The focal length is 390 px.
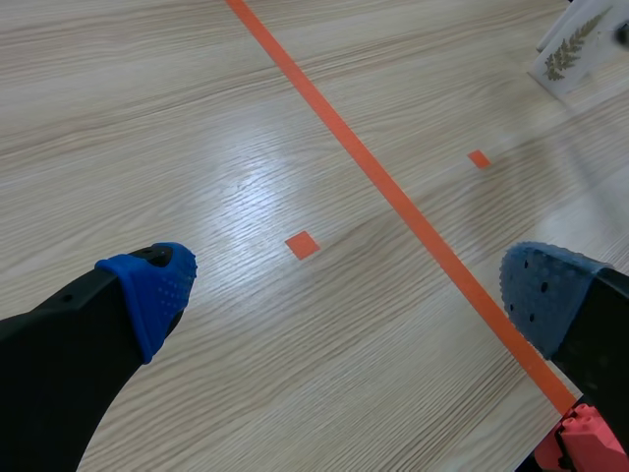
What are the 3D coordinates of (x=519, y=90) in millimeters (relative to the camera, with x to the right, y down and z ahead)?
(237, -180, 451)

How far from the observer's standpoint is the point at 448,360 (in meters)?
0.281

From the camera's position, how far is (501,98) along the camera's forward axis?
1.435 feet

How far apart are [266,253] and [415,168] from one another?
6.54 inches

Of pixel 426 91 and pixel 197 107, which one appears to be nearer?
pixel 197 107

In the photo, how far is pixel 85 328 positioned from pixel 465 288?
29.0 cm

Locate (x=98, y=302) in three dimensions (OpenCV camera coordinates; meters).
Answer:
(-0.043, 0.012, 0.075)

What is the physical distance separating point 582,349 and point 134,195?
299 mm

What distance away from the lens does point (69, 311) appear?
6.9 centimetres

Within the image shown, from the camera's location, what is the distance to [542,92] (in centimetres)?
45.7

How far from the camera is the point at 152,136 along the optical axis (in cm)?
32.6

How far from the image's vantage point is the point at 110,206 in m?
0.289

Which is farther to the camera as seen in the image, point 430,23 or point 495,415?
point 430,23

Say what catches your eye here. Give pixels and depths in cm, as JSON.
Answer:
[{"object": "fern card", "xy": [570, 50], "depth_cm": 41.0}]

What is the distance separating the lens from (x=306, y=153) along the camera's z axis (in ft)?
1.138

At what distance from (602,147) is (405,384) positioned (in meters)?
0.369

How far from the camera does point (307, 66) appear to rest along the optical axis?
0.402 metres
